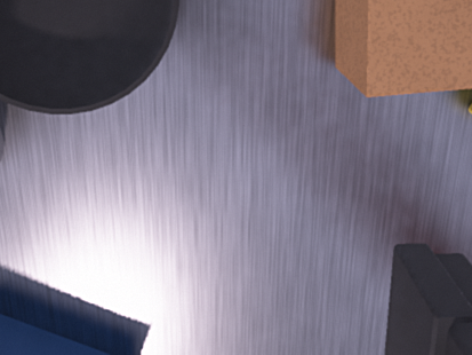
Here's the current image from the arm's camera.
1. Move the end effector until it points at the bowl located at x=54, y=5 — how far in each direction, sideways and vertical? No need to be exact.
0.08 m to the left / 0.03 m up
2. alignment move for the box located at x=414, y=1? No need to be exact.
0.09 m to the right / 0.04 m up
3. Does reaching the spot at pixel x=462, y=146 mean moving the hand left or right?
right
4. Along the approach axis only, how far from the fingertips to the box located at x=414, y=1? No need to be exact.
about 0.15 m
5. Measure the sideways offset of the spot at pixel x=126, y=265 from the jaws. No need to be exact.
0.05 m to the left
